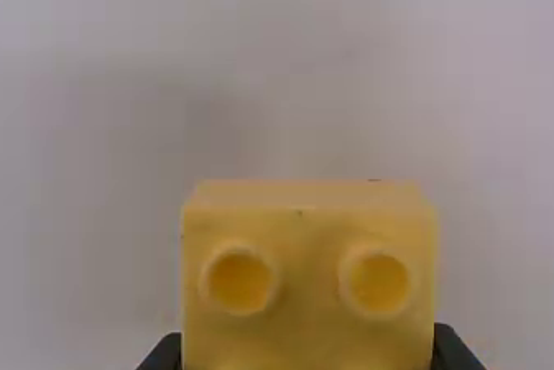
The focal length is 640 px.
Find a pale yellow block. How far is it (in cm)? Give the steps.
Pixel: (309, 275)
Endpoints: (184, 338), (431, 338)
Span in pixels = 431 - 184 = 247 px
Physical span: about 3.1 cm
Depth = focal length * physical span / span in pixels = 640 * 3.1 / 247 = 8.0 cm
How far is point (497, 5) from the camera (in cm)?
11.9
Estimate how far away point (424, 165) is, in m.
0.124
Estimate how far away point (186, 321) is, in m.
0.081
